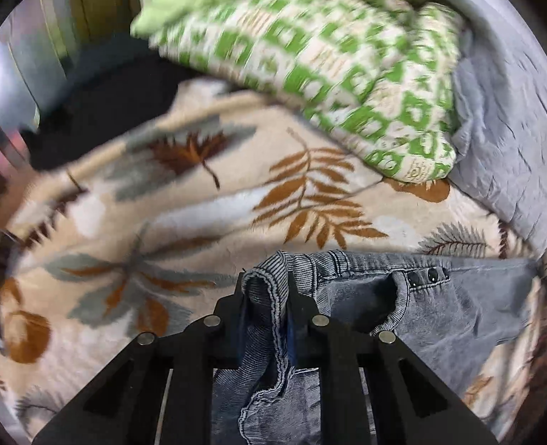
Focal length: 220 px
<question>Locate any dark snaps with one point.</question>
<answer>x=432, y=273</answer>
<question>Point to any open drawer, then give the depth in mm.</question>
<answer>I can't find the open drawer in this picture.</answer>
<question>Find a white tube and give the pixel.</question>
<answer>I can't answer that: there isn't a white tube in the photo.</answer>
